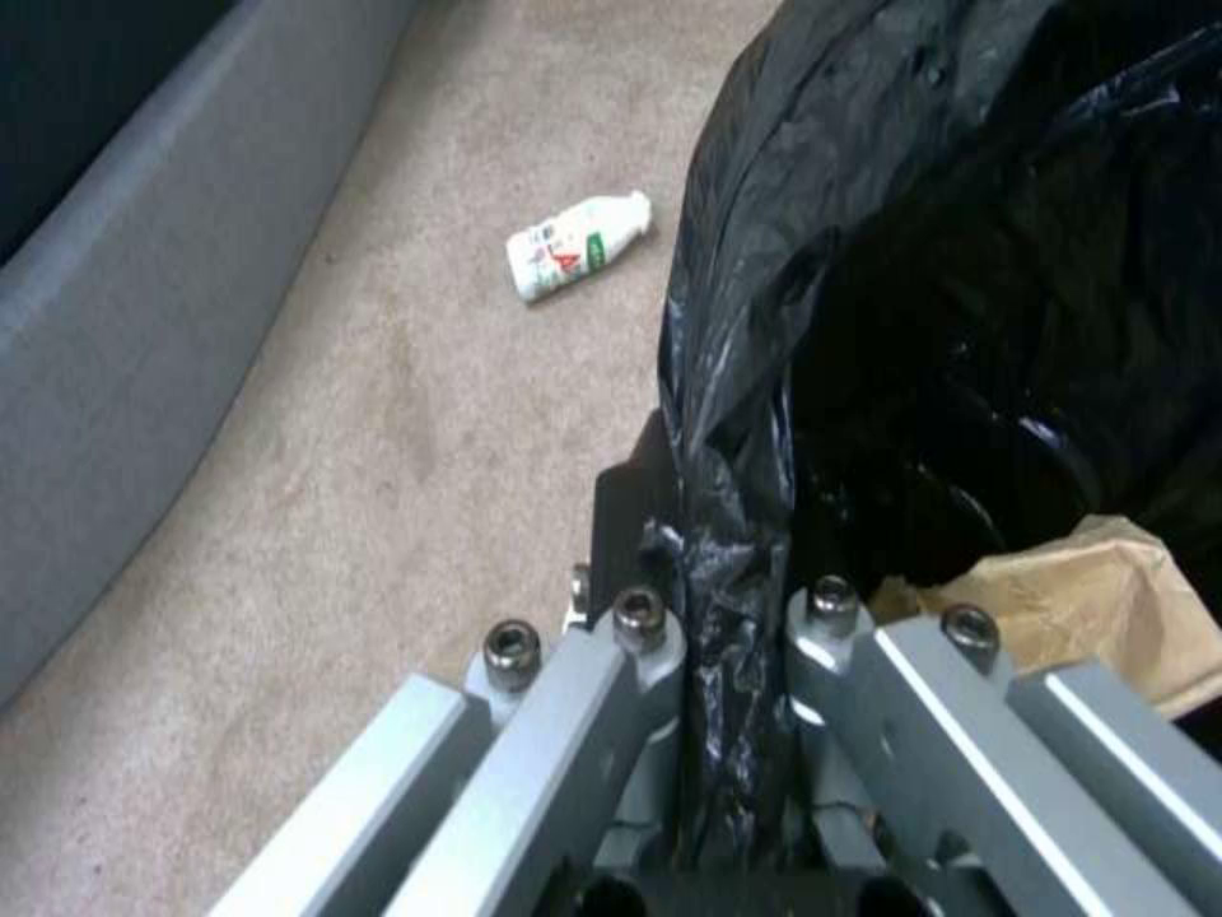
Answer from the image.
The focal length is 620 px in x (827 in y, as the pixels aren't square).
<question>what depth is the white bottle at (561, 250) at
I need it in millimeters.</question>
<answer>Roughly 600 mm</answer>
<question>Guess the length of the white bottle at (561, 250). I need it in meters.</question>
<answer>Roughly 0.146 m</answer>
